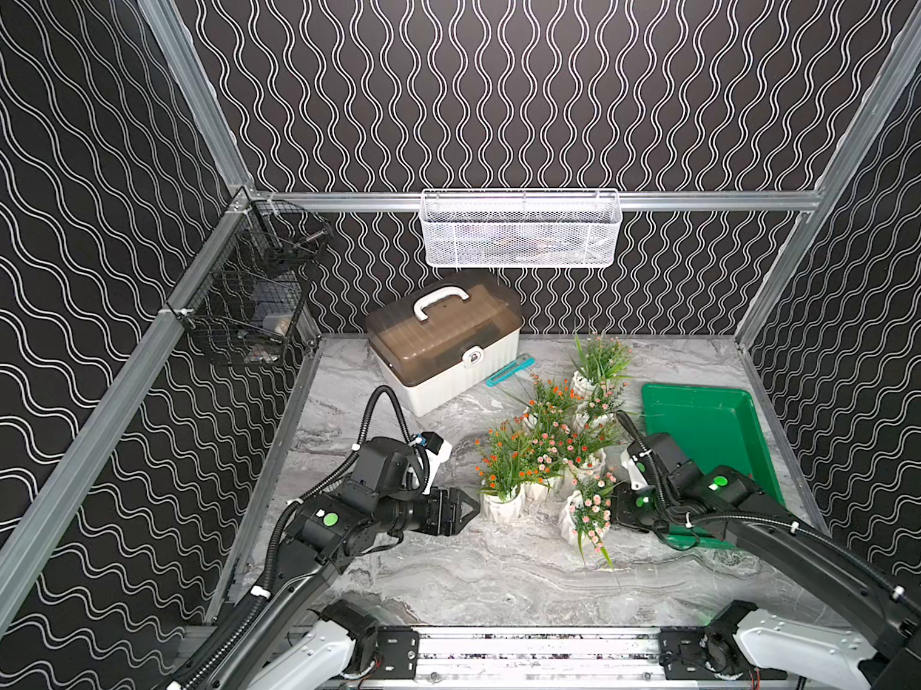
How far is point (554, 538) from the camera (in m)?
0.895
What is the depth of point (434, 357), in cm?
103.4
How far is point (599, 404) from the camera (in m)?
0.914
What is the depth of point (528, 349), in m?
1.215
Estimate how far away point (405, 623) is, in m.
0.793
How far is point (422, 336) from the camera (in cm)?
92.0
